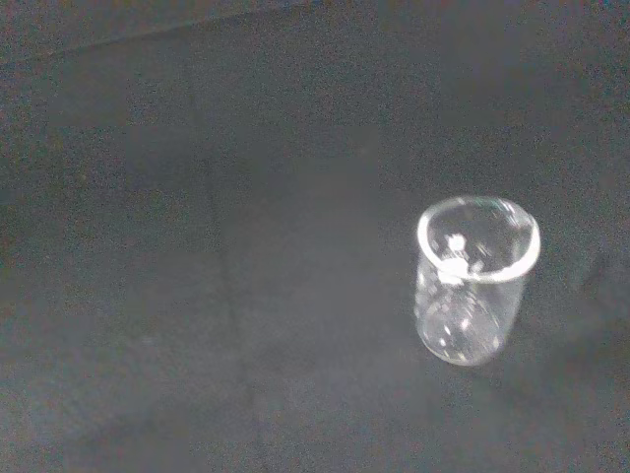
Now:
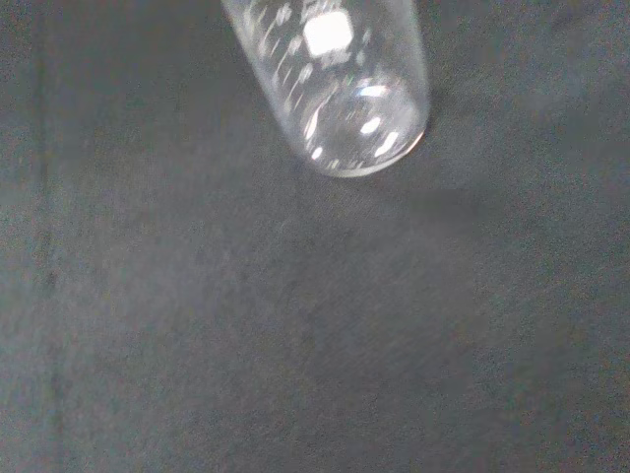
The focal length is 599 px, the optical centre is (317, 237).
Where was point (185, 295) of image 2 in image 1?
[351, 418]
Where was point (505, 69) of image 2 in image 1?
[553, 303]
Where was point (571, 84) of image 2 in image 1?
[593, 324]
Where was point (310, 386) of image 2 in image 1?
out of view
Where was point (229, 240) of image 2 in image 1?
[378, 385]
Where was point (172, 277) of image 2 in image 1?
[340, 403]
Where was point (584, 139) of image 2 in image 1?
[601, 364]
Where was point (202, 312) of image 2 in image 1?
[364, 432]
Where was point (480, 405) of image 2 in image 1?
out of view
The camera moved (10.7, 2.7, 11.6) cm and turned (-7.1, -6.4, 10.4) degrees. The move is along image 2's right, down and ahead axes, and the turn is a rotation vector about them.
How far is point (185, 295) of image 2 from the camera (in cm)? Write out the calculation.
Same point in image 1: (351, 418)
Lens distortion: small
Without the rotation = (351, 418) rotated by (7.1, 6.4, -10.4) degrees = (442, 327)
Shift in x = 442 - 185 = 257 px
Pixels from centre = 442 - 317 = 125 px
Depth = (focal length * move right - pixels from centre * move ahead) / shift = (599 * 10.7 - 125 * 11.6) / 257 = (6409.3 - 1450) / 257 = 4959.3 / 257 = 19.3 cm
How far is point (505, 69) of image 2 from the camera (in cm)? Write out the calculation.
Same point in image 1: (553, 303)
Lens distortion: small
Without the rotation = (553, 303) rotated by (7.1, 6.4, -10.4) degrees = (635, 178)
Shift in x = 635 - 505 = 130 px
Pixels from centre = 635 - 317 = 318 px
Depth = (focal length * move right - pixels from centre * move ahead) / shift = (599 * 10.7 - 318 * 11.6) / 130 = (6409.3 - 3688.8) / 130 = 2720.5 / 130 = 20.9 cm
